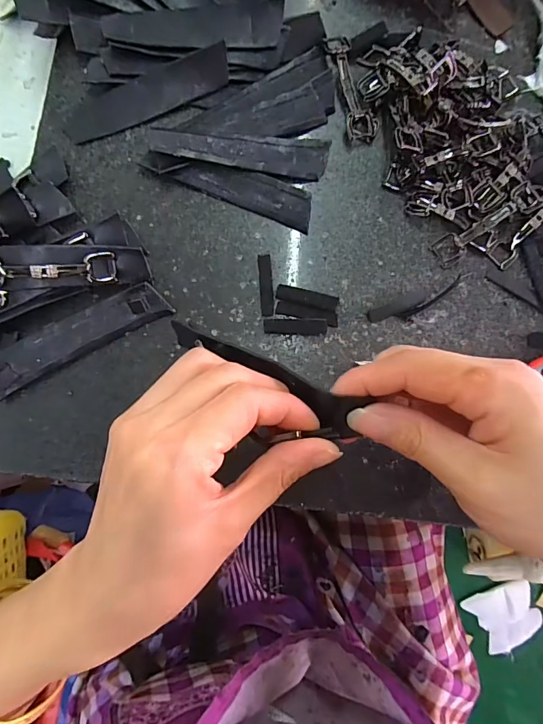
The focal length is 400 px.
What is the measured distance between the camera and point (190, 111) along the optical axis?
27.7cm

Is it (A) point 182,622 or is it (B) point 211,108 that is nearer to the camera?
(B) point 211,108

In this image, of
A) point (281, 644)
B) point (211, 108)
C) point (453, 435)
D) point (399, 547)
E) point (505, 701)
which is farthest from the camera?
point (505, 701)

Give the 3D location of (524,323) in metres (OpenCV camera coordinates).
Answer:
(0.168, -0.026, 0.268)

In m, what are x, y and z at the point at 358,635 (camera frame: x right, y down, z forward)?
(0.074, 0.231, 0.341)

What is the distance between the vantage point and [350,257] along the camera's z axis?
0.27m

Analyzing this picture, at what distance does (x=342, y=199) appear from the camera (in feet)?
0.90

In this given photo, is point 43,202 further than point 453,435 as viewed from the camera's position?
Yes

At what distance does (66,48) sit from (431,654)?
53.3cm

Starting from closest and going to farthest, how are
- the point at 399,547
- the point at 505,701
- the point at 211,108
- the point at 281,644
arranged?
the point at 281,644, the point at 211,108, the point at 399,547, the point at 505,701

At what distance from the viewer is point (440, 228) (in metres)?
0.27

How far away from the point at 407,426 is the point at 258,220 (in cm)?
17.3

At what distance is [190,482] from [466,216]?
0.25 meters

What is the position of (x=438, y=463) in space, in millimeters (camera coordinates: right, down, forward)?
(65, 40, 157)

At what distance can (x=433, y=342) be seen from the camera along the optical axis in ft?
0.86

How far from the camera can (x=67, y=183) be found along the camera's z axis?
10.43 inches

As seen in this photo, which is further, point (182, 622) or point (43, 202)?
point (182, 622)

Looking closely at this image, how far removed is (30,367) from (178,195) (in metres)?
0.14

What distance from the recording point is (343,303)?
0.27m

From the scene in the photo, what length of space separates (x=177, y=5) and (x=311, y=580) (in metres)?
0.45

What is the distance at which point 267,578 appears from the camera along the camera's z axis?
363mm

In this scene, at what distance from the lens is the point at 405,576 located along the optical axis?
34.2 cm

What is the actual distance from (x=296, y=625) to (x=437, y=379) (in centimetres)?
29.9
